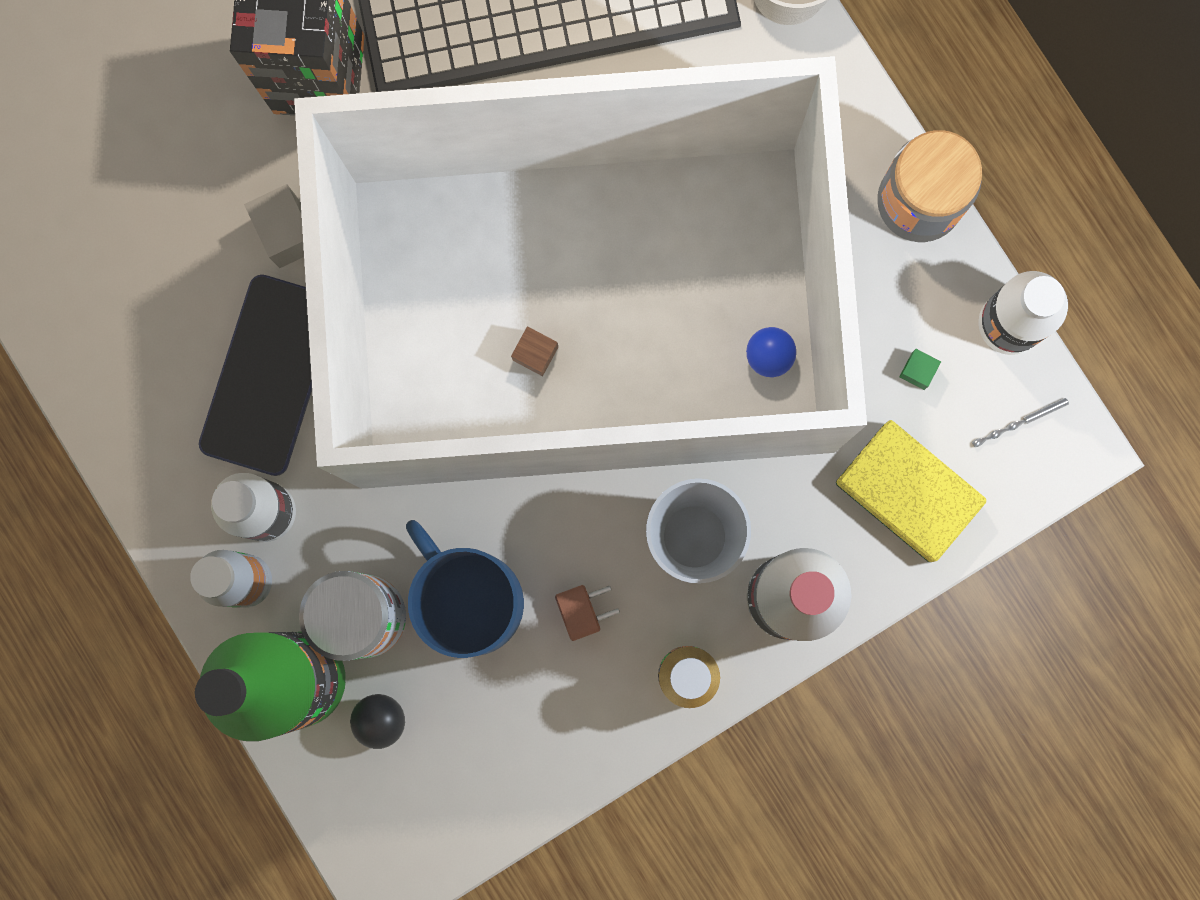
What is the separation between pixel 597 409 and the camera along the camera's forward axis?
1.566 m

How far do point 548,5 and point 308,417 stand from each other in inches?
15.21

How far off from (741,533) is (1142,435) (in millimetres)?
877

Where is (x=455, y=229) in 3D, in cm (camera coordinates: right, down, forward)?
(-11.7, -17.8, 158.1)

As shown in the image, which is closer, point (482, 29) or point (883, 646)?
point (482, 29)

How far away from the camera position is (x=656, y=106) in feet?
4.655

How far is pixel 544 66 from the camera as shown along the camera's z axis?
159.1 cm

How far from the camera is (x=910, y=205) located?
4.864 ft

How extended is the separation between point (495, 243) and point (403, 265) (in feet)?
0.251

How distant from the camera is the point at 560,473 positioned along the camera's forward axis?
5.128 feet

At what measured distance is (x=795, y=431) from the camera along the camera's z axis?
135.2cm

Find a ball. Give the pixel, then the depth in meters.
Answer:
(771, 352), 1.528 meters

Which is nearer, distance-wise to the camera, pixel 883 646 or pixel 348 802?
pixel 348 802

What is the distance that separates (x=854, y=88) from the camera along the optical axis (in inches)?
62.53

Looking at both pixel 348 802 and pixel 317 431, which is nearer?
pixel 317 431

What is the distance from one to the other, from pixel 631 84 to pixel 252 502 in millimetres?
410

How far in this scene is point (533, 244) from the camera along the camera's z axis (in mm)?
1578

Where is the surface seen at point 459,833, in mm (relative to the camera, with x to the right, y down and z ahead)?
(-111, 303, 1541)
